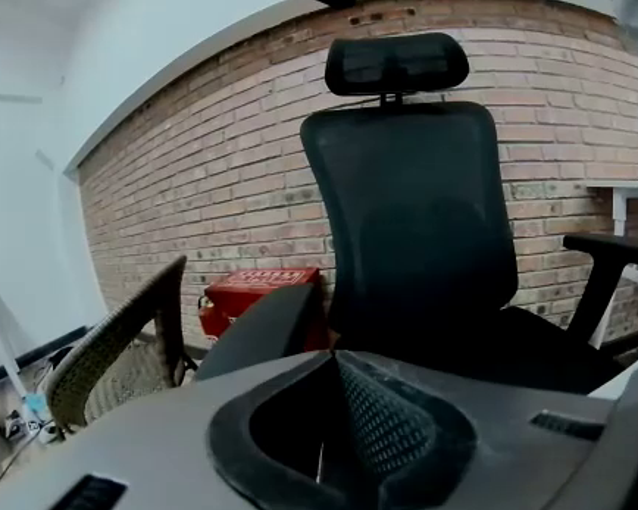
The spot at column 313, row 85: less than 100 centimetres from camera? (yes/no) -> yes
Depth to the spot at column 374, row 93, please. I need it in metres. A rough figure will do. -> roughly 0.48 metres
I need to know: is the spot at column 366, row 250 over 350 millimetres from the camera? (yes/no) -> yes
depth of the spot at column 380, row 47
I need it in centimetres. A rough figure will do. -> roughly 41 centimetres
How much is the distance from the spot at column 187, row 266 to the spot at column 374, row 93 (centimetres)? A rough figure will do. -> roughly 109 centimetres
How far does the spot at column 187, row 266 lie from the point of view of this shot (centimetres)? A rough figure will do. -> roughly 103 centimetres
